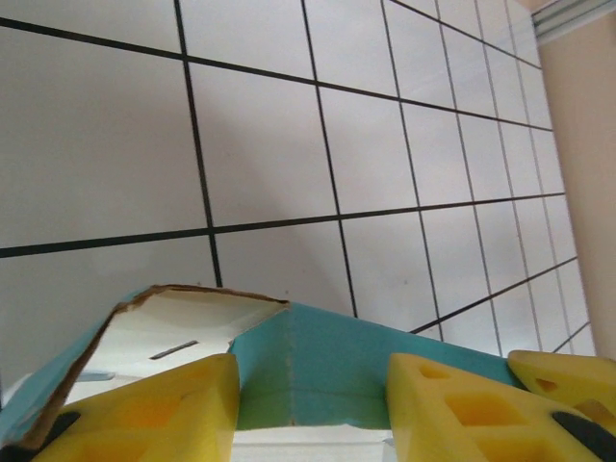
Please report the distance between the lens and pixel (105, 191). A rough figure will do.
Estimated at 18 cm.

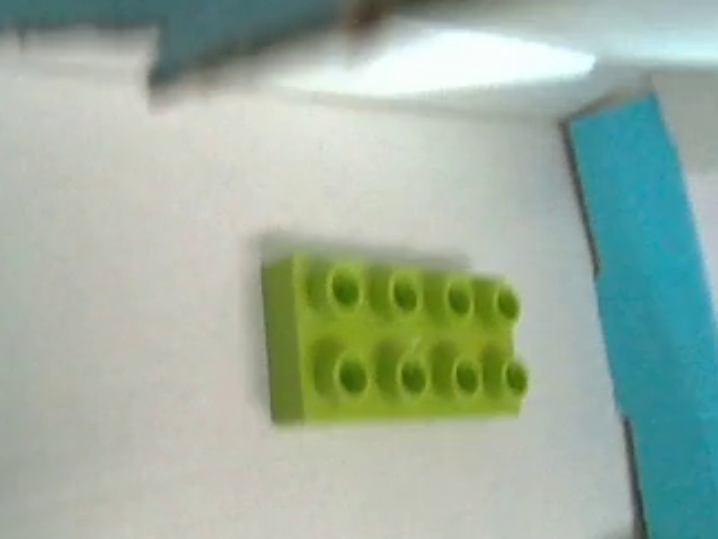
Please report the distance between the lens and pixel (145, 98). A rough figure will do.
Estimated at 16 cm.

